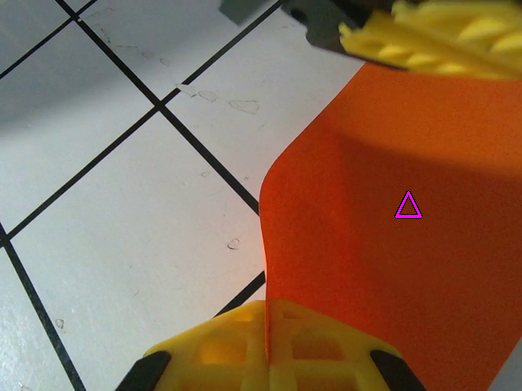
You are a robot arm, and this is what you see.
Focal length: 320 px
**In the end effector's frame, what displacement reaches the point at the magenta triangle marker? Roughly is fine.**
5 cm to the right, then 2 cm up, then 4 cm forward.

